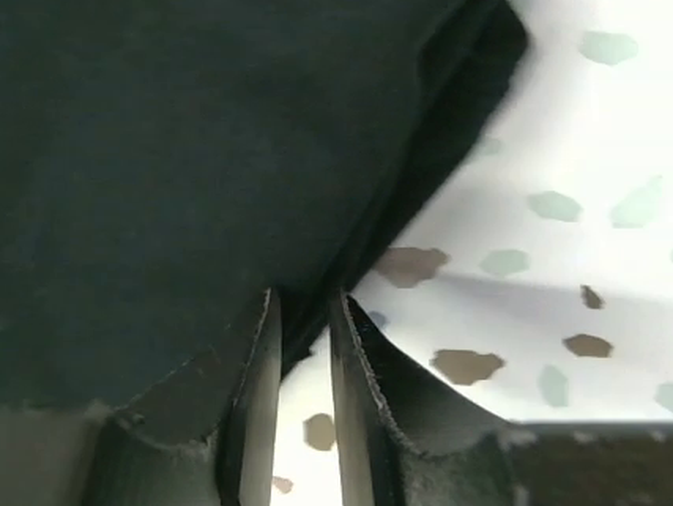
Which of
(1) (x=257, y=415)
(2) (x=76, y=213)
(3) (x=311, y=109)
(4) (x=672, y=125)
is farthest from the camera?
(2) (x=76, y=213)

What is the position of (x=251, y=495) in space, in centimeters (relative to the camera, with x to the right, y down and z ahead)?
(-1.0, 2.9, 7.6)

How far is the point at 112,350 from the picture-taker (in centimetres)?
19.6

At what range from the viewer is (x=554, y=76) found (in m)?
0.14

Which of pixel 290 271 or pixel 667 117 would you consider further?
pixel 290 271

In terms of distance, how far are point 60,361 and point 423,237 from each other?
0.422 ft

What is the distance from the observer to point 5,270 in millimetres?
204

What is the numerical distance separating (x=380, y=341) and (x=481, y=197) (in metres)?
0.06

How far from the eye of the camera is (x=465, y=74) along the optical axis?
0.14 meters

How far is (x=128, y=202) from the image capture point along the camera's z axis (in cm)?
18.0

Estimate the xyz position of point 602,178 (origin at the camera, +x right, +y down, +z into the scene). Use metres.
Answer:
(0.058, -0.016, 0.138)

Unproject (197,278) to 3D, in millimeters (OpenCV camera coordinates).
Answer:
(-40, 7, 176)

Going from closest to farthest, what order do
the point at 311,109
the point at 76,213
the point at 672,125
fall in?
the point at 672,125
the point at 311,109
the point at 76,213

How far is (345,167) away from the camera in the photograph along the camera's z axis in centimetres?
15.1

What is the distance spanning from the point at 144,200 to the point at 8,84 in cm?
6.1

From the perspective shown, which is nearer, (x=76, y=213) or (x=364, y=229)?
(x=364, y=229)

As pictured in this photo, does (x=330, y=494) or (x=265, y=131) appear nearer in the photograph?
(x=265, y=131)

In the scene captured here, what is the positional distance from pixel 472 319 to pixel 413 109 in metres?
0.06

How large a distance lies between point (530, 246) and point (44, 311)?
15.3 cm

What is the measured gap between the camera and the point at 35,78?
0.18m

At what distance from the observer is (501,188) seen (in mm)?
148

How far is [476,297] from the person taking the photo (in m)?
0.16

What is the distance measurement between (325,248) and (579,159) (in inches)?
2.48
